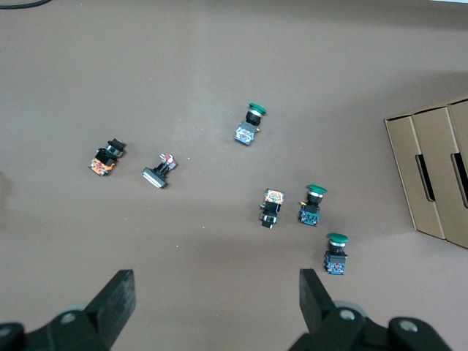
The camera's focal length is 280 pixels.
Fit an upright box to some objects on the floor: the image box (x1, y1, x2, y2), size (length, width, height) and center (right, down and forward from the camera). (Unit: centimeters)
1. green-topped small robot: [234, 103, 267, 146]; [7.7, 3.7, 2.9]; [3.2, -10.0, 56.3] cm
2. green-topped small robot: [298, 184, 327, 226]; [7.8, 3.9, 2.8]; [15.5, 5.8, 56.9] cm

